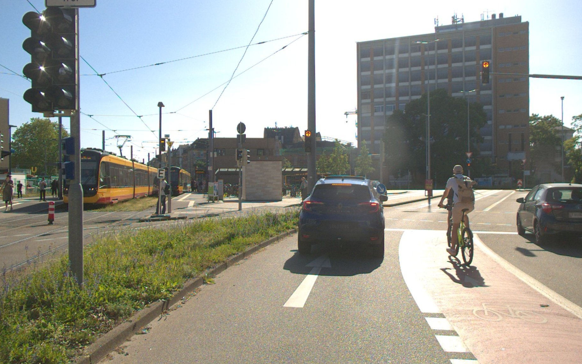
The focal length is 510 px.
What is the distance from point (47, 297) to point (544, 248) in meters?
10.7

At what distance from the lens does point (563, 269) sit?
918 cm

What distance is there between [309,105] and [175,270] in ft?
43.6

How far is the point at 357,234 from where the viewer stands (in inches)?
393

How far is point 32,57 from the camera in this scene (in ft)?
18.4

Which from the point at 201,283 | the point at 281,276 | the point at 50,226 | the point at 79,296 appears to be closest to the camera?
the point at 79,296

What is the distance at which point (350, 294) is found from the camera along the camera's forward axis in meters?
6.95

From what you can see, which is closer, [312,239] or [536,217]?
[312,239]

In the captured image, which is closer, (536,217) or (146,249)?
(146,249)

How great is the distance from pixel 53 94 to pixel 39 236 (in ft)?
36.3

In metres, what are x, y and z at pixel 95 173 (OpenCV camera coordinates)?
(-12.23, -0.53, 32.16)

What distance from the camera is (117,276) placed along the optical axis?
6566mm

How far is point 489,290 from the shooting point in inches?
291

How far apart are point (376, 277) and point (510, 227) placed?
1069cm

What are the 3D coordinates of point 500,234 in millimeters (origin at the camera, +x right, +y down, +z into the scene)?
(6156, 1471, 14987)

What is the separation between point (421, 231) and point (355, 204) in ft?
20.6

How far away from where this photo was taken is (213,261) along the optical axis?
27.9 feet

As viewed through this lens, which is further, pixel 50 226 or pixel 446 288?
pixel 50 226

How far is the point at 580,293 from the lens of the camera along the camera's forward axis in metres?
7.17

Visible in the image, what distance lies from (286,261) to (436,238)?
19.1 ft

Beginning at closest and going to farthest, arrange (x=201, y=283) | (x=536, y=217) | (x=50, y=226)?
(x=201, y=283)
(x=536, y=217)
(x=50, y=226)

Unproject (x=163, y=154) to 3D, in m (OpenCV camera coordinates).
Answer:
(-6.21, -1.30, 25.01)

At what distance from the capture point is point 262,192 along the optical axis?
1491 inches
